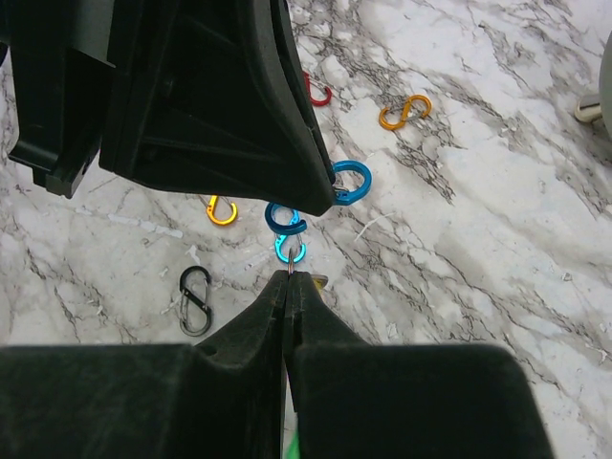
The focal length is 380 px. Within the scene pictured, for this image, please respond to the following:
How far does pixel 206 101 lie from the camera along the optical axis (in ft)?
0.38

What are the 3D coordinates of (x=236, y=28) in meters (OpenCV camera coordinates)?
(-0.017, -0.047, 0.087)

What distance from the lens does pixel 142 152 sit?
0.393ft

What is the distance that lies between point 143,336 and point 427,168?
0.26 m

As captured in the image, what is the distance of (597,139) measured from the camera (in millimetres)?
337

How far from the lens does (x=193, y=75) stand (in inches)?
4.20

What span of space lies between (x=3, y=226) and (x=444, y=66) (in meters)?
0.41

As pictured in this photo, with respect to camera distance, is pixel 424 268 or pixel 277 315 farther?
pixel 424 268

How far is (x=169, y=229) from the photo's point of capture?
0.963 ft

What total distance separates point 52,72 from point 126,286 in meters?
0.22

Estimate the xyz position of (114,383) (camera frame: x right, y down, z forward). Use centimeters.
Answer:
(-1.7, 1.3, 3.2)

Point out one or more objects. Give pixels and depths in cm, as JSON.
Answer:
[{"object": "black clip", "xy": [194, 287], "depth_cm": 27.7}]

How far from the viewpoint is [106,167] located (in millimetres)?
121

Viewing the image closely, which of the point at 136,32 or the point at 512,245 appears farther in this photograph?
the point at 512,245

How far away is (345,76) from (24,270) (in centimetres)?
31.3

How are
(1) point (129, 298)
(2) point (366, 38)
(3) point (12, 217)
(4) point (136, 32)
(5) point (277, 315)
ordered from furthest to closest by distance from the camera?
(2) point (366, 38)
(3) point (12, 217)
(1) point (129, 298)
(5) point (277, 315)
(4) point (136, 32)

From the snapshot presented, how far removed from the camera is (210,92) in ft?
0.36

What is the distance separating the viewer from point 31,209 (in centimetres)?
29.7
